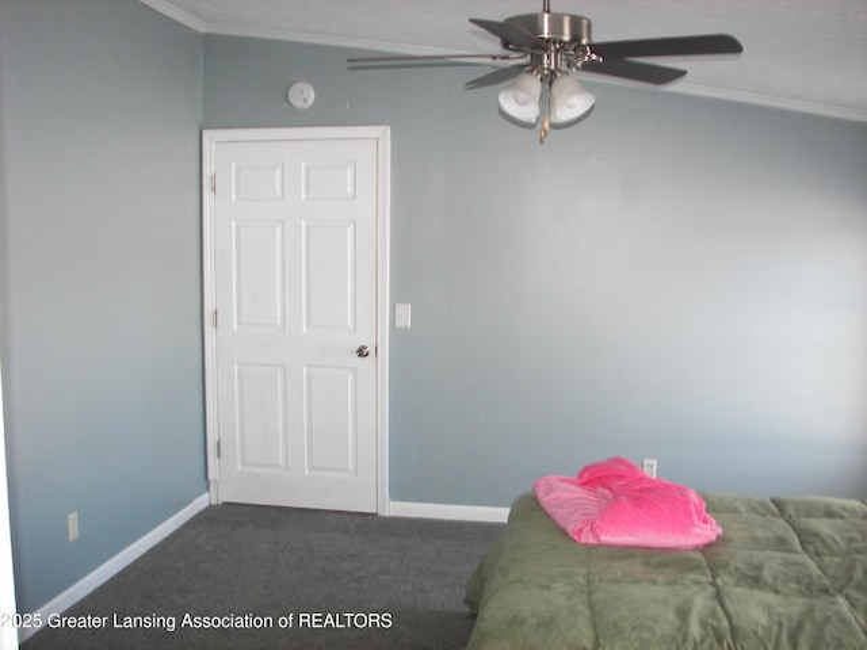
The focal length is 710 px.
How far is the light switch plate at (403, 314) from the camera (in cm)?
387.7
